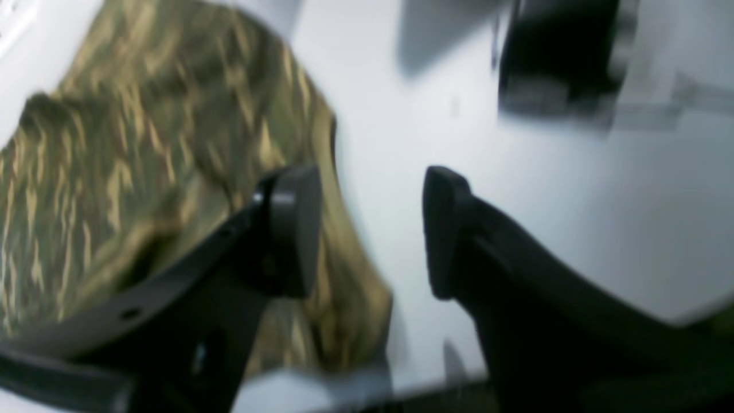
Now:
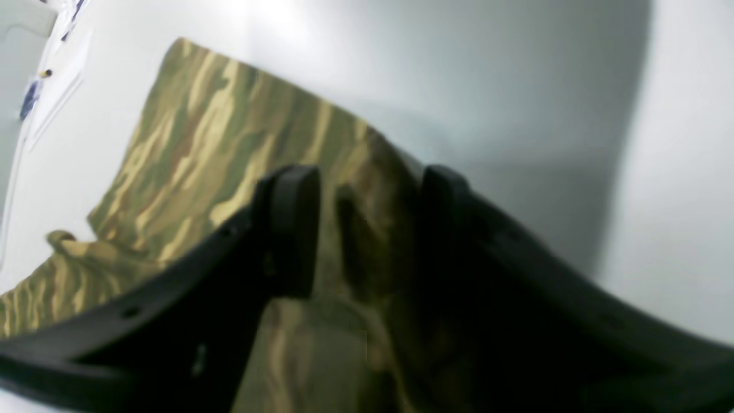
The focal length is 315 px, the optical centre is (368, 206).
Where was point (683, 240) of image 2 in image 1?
[319, 39]
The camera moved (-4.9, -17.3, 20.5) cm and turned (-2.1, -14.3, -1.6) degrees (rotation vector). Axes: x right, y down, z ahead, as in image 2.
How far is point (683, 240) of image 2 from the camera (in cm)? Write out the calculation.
In image 1: (319, 39)
Lens distortion: small
With the camera's turn undone = (319, 39) rotated by (2.1, 14.3, 1.6) degrees = (403, 25)
Disparity in x = 403 - 683 = -280 px
Pixels from centre = 403 - 368 = 35 px
Depth = (focal length × move right - pixels from centre × move ahead) / disparity = (315 × (-4.9) - 35 × 20.5) / (-280) = (-1543.5 - 717.5) / (-280) = -2261 / (-280) = 8.1 cm
